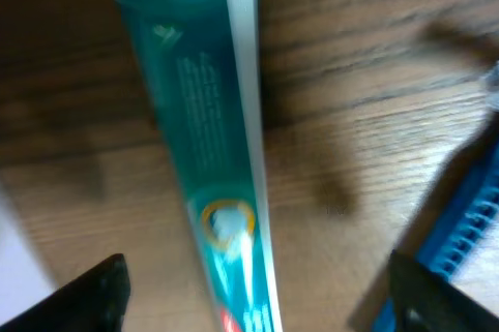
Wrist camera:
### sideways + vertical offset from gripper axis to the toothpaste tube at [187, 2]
I'd say 14 mm left and 70 mm up.

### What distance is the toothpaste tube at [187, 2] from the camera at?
The depth is 77 mm.

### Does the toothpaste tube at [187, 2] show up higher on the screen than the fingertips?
Yes.

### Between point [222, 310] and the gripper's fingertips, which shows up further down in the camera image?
In the camera image, point [222, 310] appears further down.

